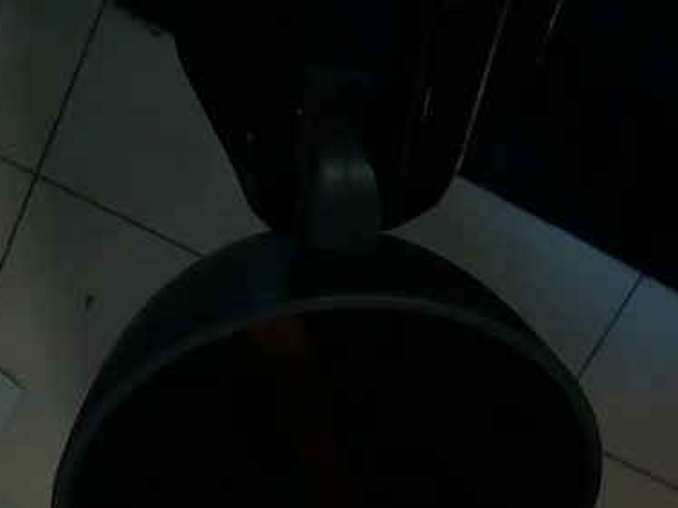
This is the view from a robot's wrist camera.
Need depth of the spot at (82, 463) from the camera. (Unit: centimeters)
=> 9.7 cm
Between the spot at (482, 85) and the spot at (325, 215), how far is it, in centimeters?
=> 2.1 cm
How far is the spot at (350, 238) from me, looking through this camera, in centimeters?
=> 8.3 cm
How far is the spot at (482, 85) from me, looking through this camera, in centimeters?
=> 7.3 cm
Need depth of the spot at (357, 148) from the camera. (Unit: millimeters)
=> 78 mm
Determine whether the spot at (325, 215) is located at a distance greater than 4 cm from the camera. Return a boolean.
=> true
